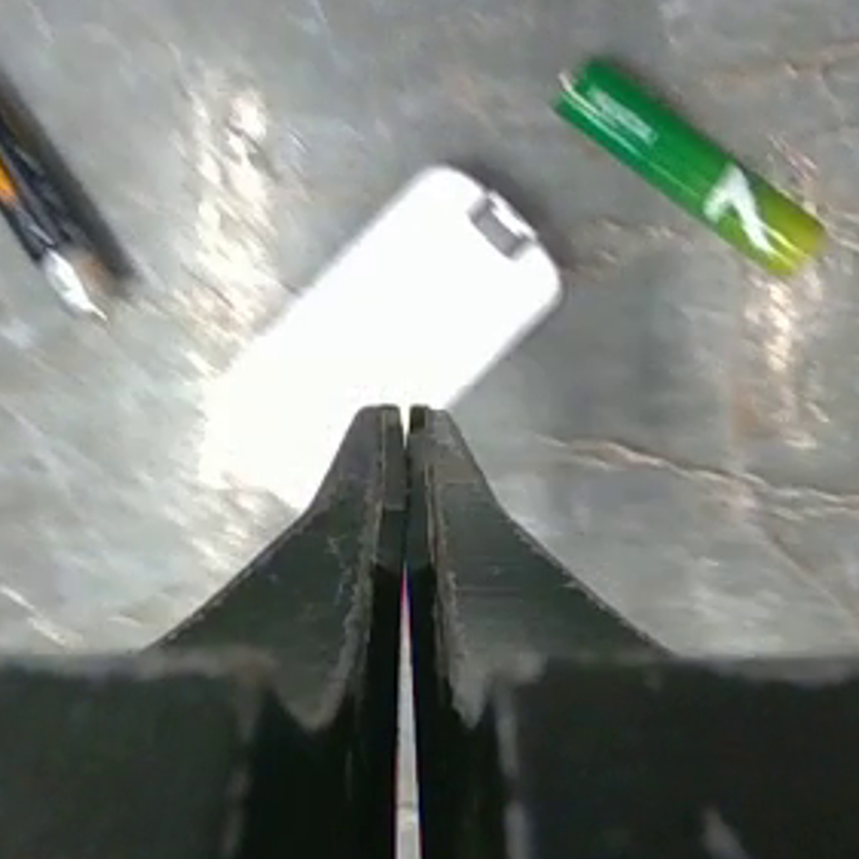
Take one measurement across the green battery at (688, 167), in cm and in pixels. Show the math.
True span ≈ 4.3 cm
Edges: (569, 75), (807, 258)
Span in the image = sqrt((807 - 569)^2 + (258 - 75)^2) = 300 px
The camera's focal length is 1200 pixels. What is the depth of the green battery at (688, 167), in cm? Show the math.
Depth = focal length * true span / span in the image = 1200 * 4.3 / 300 = 17.2 cm
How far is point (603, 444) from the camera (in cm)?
18.9
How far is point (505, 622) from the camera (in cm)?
8.3
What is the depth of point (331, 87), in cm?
18.7
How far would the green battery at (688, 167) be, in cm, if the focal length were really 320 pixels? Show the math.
Depth = focal length * true span / span in the image = 320 * 4.3 / 300 = 4.6 cm
